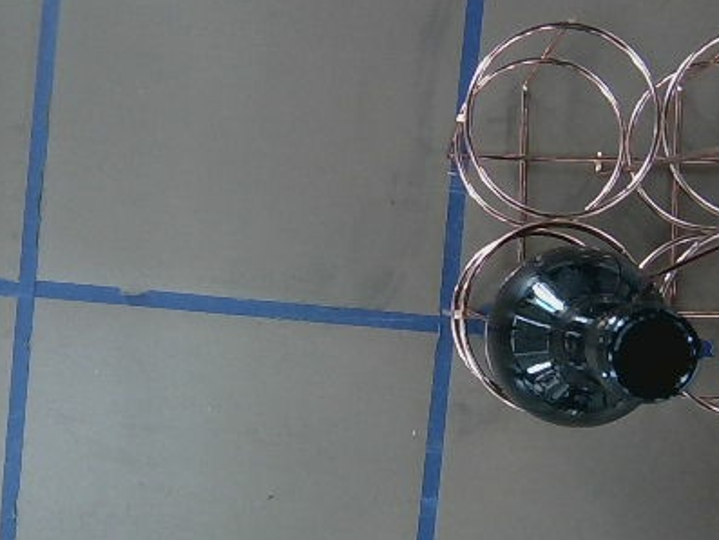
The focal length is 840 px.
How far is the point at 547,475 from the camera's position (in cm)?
47.7

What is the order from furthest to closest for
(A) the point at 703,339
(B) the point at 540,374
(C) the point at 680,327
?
(A) the point at 703,339 > (B) the point at 540,374 > (C) the point at 680,327

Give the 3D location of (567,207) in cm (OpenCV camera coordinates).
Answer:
(12.0, -3.6, 47.7)

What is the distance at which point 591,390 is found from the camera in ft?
0.984

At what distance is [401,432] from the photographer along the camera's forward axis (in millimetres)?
483

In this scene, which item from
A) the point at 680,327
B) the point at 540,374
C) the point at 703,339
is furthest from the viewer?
the point at 703,339

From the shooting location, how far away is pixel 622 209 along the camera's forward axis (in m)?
0.477

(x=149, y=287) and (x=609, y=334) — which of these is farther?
(x=149, y=287)

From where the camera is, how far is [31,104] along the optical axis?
49.8cm

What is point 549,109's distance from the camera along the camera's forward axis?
0.479m

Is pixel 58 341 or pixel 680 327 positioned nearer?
pixel 680 327

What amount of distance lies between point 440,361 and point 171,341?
0.515 ft

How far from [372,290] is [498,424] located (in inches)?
4.22

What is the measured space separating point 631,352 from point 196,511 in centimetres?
33.6

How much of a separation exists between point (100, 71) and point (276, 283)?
0.158 m

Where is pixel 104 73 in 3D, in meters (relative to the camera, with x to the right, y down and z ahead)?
(-0.146, -0.113, 0.495)

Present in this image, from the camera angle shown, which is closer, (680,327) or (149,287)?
(680,327)

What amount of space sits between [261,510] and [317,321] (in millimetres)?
115

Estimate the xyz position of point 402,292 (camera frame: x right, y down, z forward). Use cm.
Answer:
(2.5, 1.3, 48.4)

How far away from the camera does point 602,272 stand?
1.030ft

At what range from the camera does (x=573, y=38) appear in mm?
479

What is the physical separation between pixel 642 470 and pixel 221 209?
0.940ft

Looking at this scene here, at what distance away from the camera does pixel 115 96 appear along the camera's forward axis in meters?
0.495
